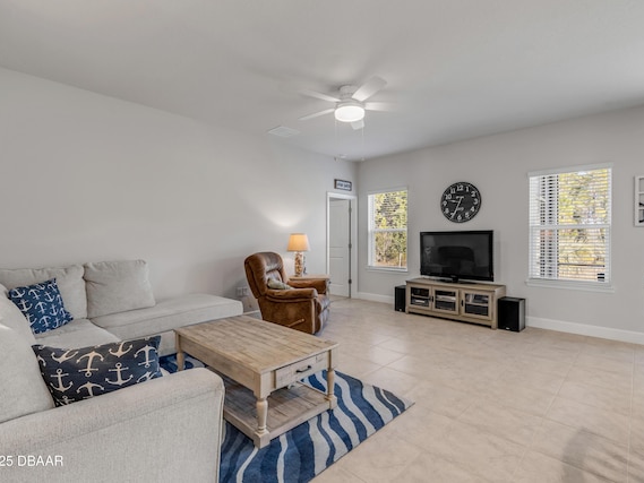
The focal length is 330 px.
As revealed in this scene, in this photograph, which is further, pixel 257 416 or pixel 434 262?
pixel 434 262

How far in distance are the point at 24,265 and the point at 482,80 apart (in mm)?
4580

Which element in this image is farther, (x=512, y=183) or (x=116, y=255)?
(x=512, y=183)

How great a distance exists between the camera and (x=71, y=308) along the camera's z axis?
3014mm

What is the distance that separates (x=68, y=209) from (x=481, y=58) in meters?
4.06

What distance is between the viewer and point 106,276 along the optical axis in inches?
130

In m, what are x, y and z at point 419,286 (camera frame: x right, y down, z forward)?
(1.51, 0.70, 5.06)

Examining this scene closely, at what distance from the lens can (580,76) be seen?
294cm

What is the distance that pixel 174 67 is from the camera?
116 inches

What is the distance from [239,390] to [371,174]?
4706 mm

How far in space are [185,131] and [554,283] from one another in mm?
5078

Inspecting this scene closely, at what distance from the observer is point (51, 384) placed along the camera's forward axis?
1136mm

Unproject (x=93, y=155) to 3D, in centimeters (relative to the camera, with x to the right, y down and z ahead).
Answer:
(-236, -89, 353)

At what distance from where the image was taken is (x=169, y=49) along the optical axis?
8.74 feet

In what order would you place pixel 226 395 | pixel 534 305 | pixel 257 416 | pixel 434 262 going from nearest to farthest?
pixel 257 416, pixel 226 395, pixel 534 305, pixel 434 262

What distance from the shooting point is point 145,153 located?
3.88 metres

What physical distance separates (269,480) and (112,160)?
11.4ft

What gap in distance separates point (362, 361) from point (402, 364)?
1.27 ft

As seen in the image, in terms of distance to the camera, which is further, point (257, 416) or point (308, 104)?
point (308, 104)

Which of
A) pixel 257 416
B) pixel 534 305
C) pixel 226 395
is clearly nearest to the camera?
pixel 257 416

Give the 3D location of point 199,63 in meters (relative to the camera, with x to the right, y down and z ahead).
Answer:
(-1.04, -1.51, 2.87)

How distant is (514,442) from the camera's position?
1.97 metres

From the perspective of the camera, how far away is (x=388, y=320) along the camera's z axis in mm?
4810
